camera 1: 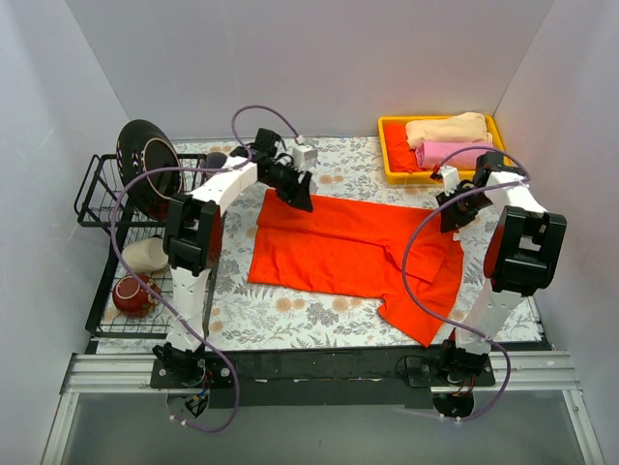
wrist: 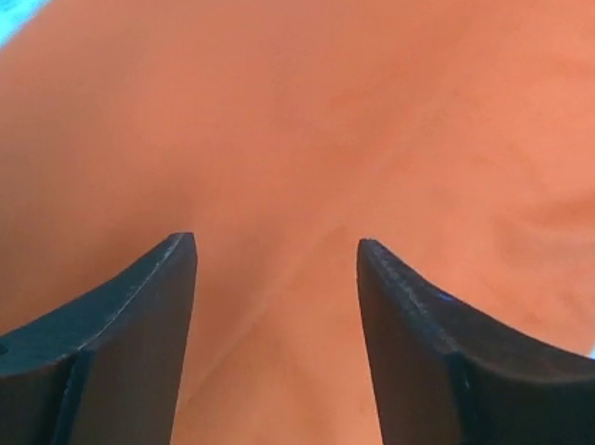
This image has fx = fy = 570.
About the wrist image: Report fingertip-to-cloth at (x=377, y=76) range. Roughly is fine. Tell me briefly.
Looks like 12 centimetres.
